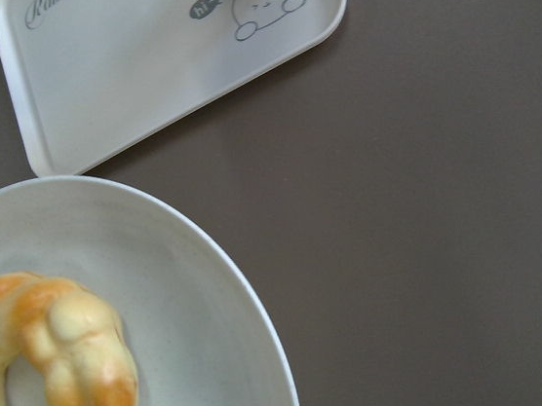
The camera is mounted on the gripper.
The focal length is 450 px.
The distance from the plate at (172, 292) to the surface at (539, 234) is 0.210 metres.
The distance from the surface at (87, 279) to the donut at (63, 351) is 0.033 metres.
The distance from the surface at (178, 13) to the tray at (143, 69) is 0.053 metres.
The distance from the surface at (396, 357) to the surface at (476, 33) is 0.208 metres.
